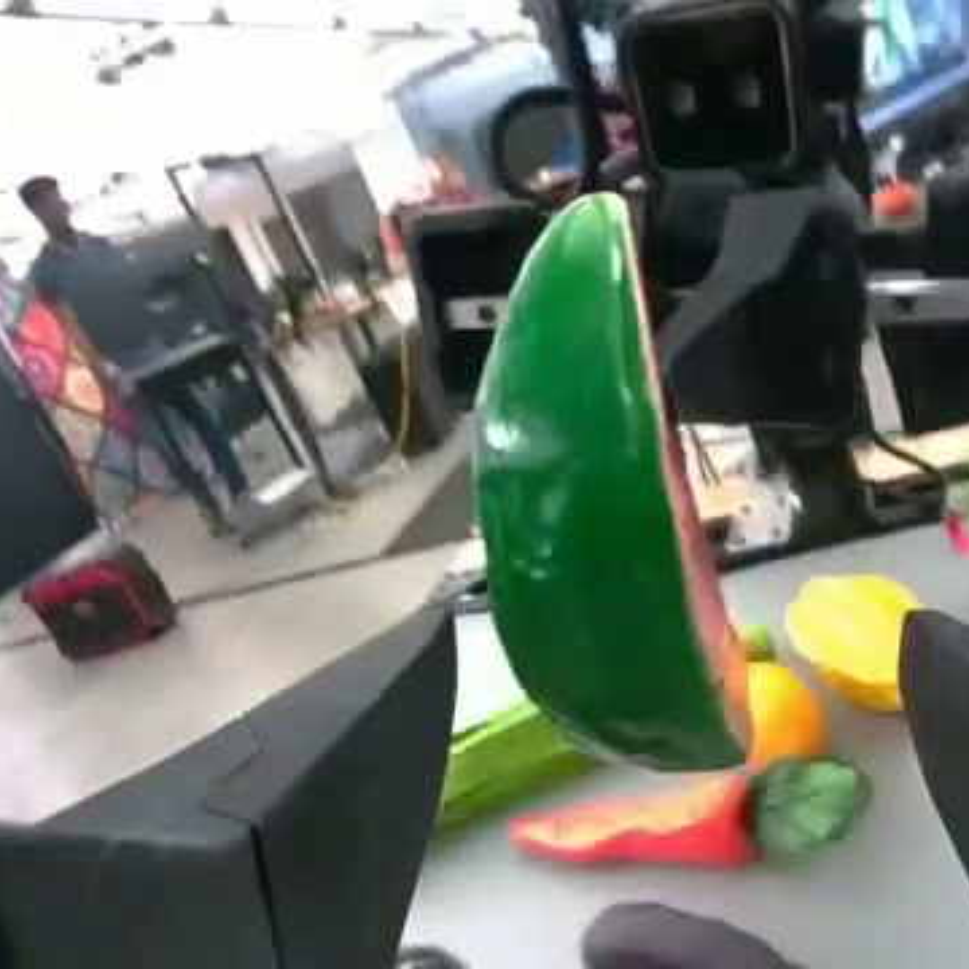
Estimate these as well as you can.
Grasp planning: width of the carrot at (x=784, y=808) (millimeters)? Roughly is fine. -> 37
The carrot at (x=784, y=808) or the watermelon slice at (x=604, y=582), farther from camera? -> carrot
